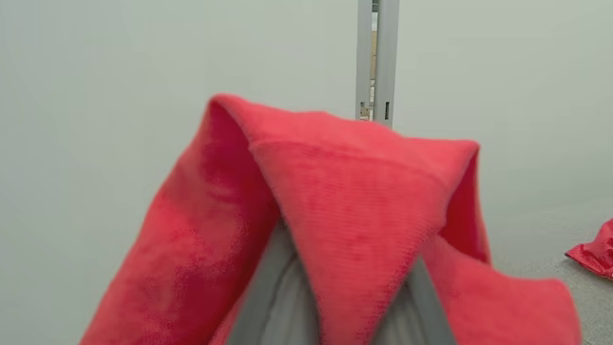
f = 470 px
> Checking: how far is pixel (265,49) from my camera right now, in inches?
~30.3 in
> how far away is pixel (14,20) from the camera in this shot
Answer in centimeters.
~62.7 cm
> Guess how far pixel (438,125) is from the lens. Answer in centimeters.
~94.1 cm
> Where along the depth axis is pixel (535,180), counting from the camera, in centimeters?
~109.1 cm
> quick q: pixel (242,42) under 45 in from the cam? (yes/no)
yes
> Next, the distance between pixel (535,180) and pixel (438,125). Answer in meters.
~0.334 m
